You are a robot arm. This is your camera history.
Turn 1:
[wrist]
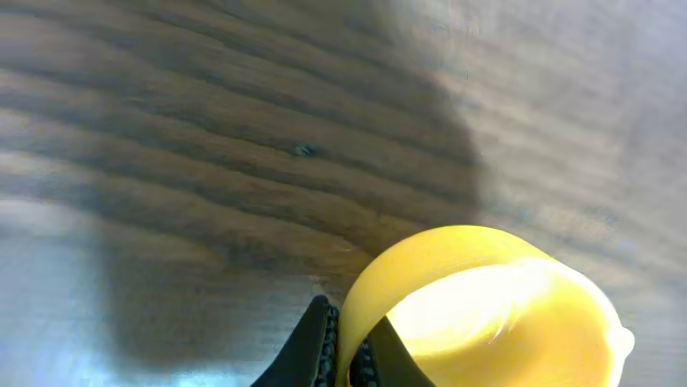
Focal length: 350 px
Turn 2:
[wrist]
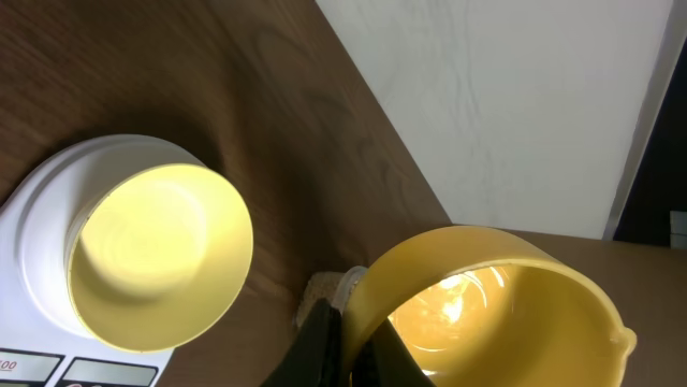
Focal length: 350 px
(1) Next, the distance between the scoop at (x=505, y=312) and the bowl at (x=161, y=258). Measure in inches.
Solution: about 9.3 in
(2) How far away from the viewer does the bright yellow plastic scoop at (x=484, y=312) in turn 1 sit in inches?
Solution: about 4.4 in
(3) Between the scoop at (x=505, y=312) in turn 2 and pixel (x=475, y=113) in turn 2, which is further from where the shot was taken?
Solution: pixel (x=475, y=113) in turn 2
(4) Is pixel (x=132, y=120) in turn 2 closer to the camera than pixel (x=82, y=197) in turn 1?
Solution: no
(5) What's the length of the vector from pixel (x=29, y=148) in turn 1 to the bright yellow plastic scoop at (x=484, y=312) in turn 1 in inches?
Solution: about 5.3 in
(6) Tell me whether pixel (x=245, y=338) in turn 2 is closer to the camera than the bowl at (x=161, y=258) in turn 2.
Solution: no
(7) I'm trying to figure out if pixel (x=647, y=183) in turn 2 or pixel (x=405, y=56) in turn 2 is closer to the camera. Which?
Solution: pixel (x=405, y=56) in turn 2
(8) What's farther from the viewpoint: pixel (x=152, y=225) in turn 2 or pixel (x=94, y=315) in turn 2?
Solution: pixel (x=152, y=225) in turn 2
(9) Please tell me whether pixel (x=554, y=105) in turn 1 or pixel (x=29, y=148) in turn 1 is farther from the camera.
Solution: pixel (x=554, y=105) in turn 1
